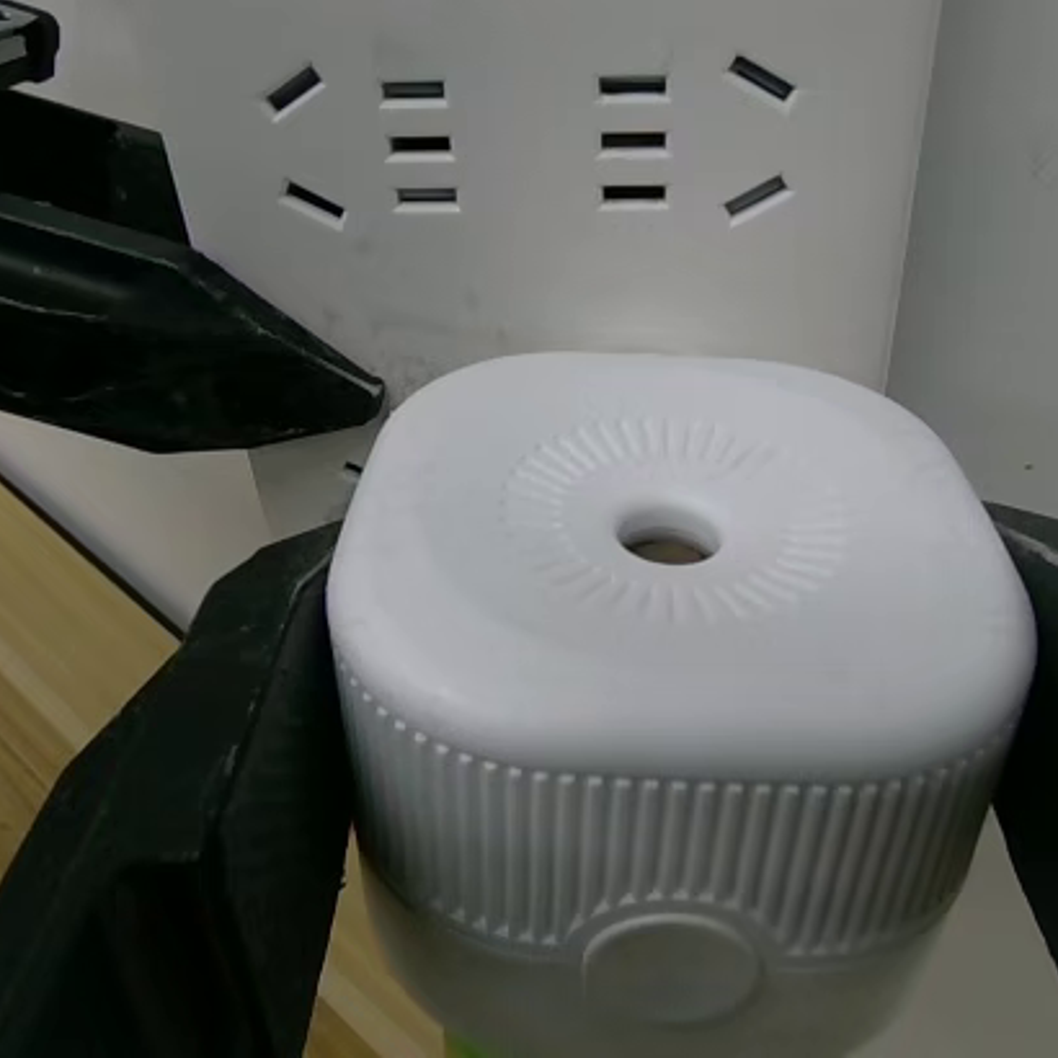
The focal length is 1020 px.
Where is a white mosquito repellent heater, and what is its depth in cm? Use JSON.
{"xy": [672, 592], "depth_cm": 7.6}
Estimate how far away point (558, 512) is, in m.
0.085
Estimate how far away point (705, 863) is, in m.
0.068
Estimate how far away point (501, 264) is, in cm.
12.0
